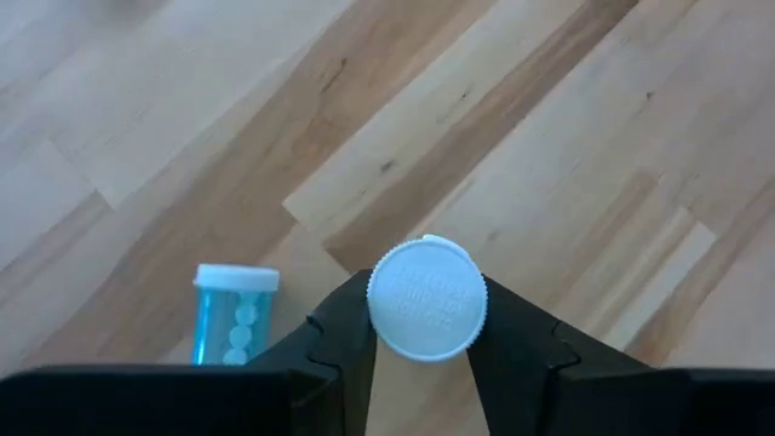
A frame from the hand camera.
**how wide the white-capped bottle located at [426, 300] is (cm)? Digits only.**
2.5

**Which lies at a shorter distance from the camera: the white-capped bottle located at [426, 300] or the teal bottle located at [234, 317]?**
white-capped bottle

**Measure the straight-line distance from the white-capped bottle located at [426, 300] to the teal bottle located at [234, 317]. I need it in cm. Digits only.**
8.3

